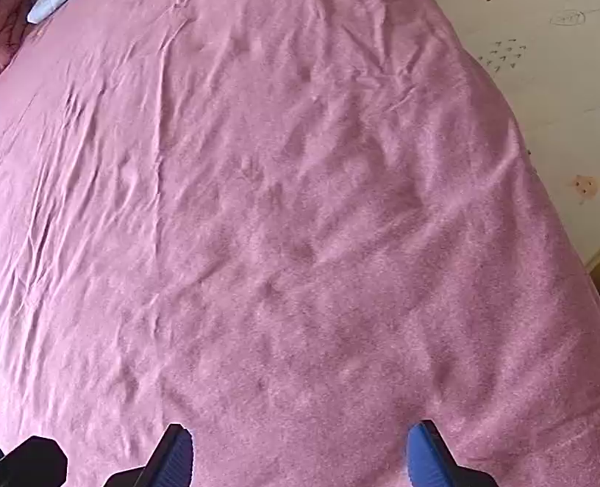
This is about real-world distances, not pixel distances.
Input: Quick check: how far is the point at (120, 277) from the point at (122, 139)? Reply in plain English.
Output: Just about 23.1cm.
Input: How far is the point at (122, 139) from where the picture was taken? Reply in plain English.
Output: That's 62.6cm.
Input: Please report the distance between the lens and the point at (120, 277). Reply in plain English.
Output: The camera is 51.5cm from the point at (120, 277).
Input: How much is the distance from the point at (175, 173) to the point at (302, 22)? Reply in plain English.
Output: That's roughly 25.3cm.
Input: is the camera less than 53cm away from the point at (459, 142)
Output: yes
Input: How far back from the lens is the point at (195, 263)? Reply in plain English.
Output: Somewhere near 46.0cm.
